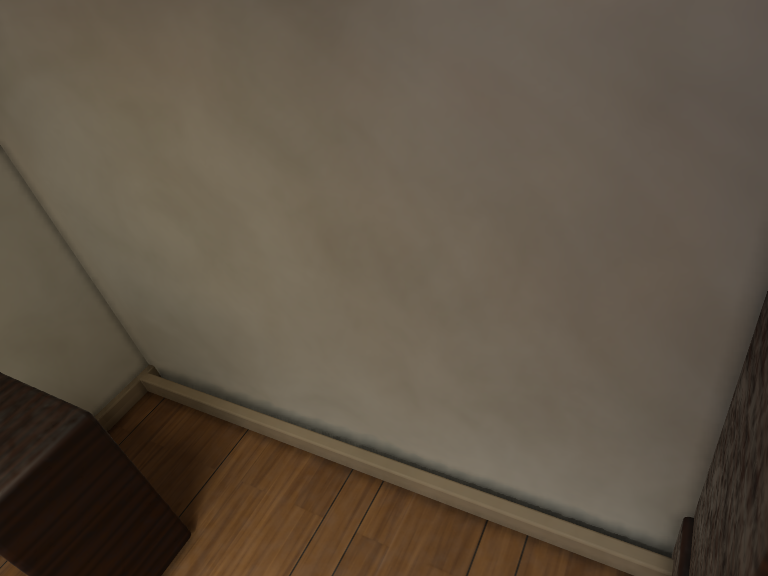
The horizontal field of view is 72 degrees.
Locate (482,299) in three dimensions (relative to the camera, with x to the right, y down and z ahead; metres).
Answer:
(0.228, 0.027, 1.221)

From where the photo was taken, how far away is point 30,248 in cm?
197.5

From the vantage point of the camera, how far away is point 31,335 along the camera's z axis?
6.653ft

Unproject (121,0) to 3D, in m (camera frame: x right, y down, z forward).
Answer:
(-0.580, -0.635, 1.163)

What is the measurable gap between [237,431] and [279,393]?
1.055 ft

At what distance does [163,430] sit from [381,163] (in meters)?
1.751

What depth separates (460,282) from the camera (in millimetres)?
1220

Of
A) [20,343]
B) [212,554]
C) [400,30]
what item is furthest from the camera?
[20,343]

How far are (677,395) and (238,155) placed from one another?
114.9cm

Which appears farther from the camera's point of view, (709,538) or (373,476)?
(373,476)

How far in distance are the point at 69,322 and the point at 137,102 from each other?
3.933 feet

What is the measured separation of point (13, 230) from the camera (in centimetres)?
191.5

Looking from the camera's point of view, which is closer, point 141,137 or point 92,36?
point 92,36

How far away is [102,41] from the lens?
1273 millimetres

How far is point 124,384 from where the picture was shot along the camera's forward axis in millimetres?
2419

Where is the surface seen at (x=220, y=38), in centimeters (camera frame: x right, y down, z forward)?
(-34.2, -52.2, 110.1)

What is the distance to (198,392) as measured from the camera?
2298 millimetres

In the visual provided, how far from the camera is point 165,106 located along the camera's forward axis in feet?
4.310

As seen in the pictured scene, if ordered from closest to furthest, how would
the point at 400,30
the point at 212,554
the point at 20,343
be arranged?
the point at 400,30 → the point at 212,554 → the point at 20,343

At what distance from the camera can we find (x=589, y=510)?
155.8 cm

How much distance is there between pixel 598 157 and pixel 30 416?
1582 millimetres

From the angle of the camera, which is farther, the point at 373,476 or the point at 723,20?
the point at 373,476

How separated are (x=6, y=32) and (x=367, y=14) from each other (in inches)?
44.66
